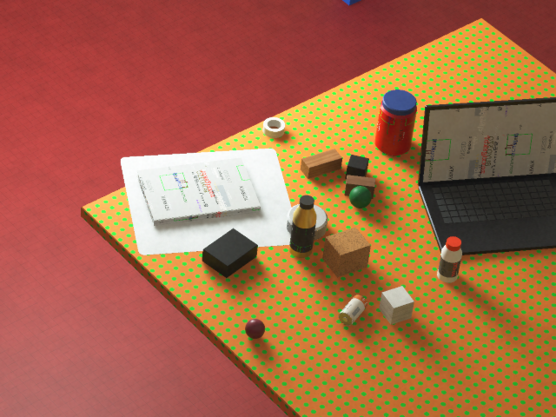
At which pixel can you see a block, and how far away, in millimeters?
(359, 182), 4427 millimeters

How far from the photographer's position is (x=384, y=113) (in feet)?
14.71

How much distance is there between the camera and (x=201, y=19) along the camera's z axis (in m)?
6.01

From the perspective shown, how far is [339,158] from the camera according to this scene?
4481 mm

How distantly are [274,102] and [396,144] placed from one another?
1280mm

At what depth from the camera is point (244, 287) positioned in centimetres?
421.7

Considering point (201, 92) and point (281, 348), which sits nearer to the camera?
point (281, 348)

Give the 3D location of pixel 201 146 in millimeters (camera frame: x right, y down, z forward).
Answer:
(-207, -167, 5606)

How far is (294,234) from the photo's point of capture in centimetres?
426.0

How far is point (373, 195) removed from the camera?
14.558 ft

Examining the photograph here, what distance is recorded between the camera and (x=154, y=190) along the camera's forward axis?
14.376ft

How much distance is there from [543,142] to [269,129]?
0.59m

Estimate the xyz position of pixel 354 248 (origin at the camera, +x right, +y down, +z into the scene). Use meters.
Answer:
(0.154, 0.082, 4.234)

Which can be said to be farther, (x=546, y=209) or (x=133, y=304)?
(x=133, y=304)

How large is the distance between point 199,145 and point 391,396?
5.639ft

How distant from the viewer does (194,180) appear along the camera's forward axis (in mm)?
4416

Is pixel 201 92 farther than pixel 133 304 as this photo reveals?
Yes

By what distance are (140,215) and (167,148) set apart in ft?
4.12
